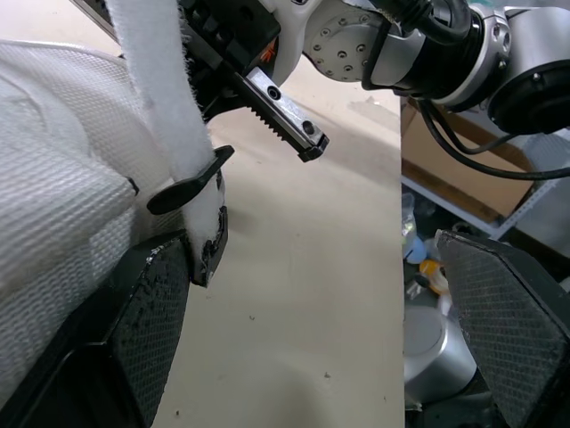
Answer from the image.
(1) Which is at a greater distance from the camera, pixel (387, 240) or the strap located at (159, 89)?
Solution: pixel (387, 240)
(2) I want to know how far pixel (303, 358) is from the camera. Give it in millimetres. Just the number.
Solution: 137
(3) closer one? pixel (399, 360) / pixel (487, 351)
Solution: pixel (487, 351)
